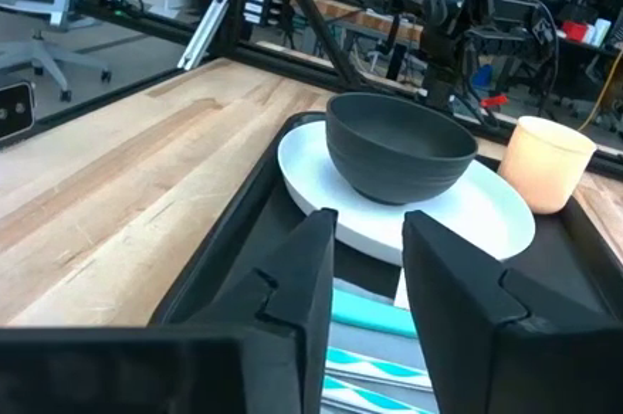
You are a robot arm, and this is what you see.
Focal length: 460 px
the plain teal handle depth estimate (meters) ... 0.308
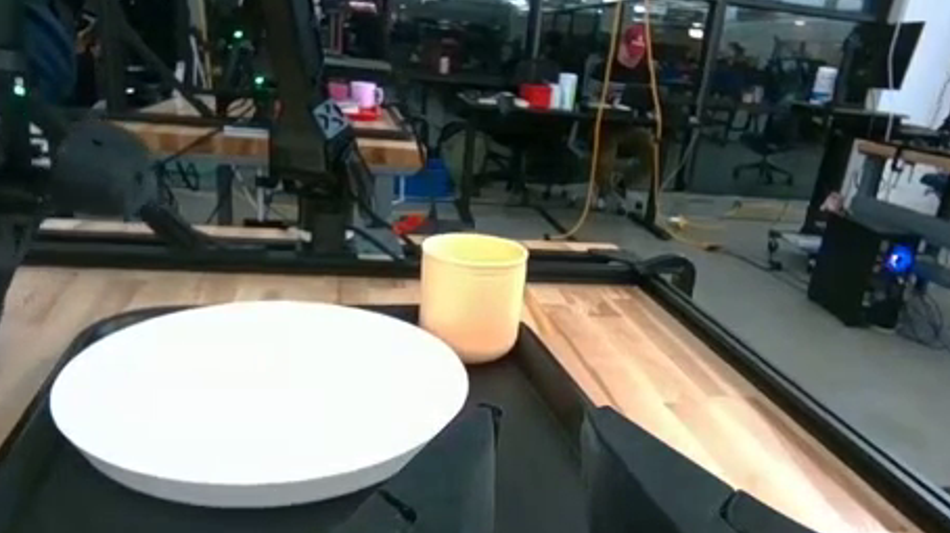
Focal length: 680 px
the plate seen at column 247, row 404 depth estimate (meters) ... 0.452
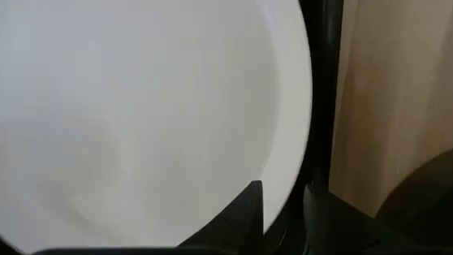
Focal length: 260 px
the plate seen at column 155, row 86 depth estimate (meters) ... 0.192
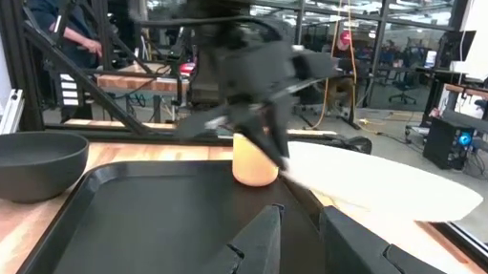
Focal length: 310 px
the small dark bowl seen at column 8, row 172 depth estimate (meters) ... 0.385
